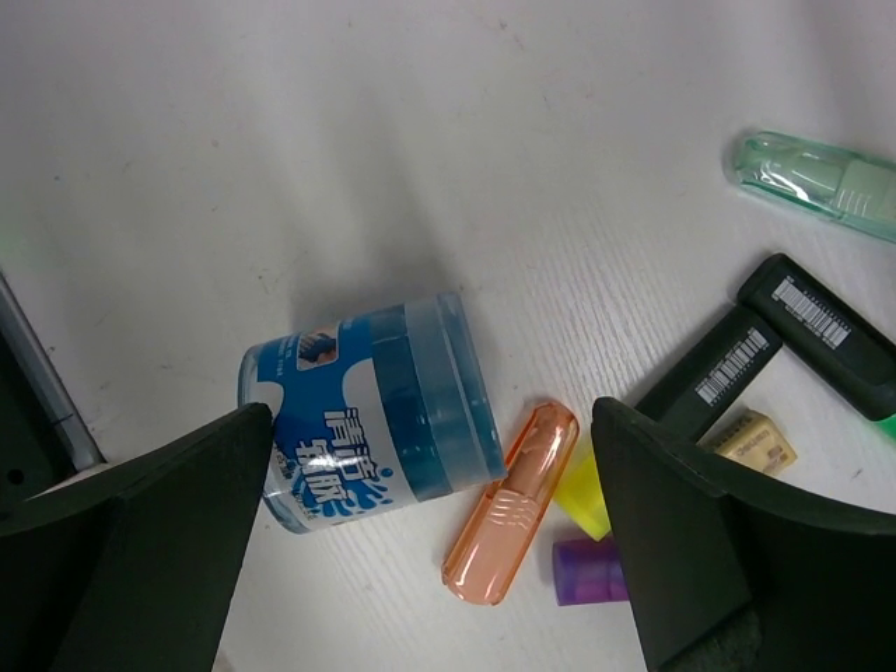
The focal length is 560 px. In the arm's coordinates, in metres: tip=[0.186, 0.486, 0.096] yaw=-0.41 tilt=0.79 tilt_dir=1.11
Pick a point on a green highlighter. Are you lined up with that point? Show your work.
Green highlighter: pixel (844, 185)
Where the gripper would land if lowered vertically: (431, 407)
Offset right in the image ≈ 0.151 m
Offset up in the image ≈ 0.069 m
Image right, in the arm's axes = (cos(yaw), sin(yaw)) = (cos(-0.41), sin(-0.41)) = (0.917, -0.399)
Image up, in the arm's axes = (-sin(yaw), cos(yaw)) = (0.399, 0.917)
Move = offset right × image right + offset up × image up = 0.151 × (0.917, -0.399) + 0.069 × (0.399, 0.917) = (0.166, 0.003) m
Goal = tip + move = (0.186, 0.486) + (0.166, 0.003) = (0.352, 0.489) m
Length of the move = √(0.166² + 0.003²) = 0.166 m
Lined up (within 0.02 m)? 0.166 ≥ 0.02, so no
